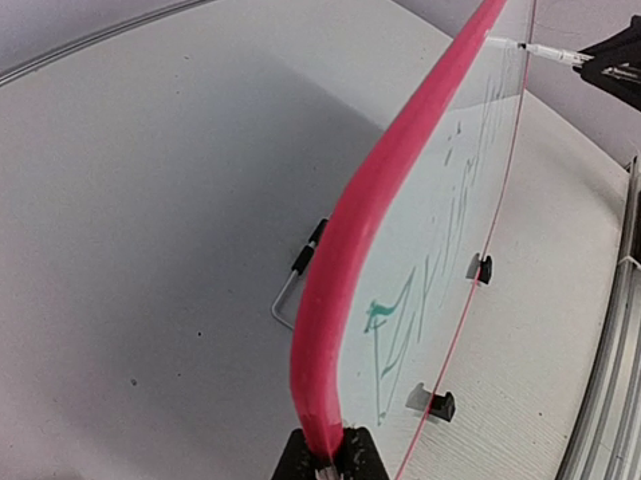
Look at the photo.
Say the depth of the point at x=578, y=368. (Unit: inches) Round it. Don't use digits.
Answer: sixteen inches
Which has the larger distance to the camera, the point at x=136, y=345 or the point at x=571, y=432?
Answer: the point at x=571, y=432
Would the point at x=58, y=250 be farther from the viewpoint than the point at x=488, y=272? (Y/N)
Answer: N
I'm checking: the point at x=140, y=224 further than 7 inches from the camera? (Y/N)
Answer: Y
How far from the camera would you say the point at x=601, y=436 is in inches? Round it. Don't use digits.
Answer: fourteen inches
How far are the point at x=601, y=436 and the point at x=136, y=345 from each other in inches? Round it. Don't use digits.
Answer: seventeen inches
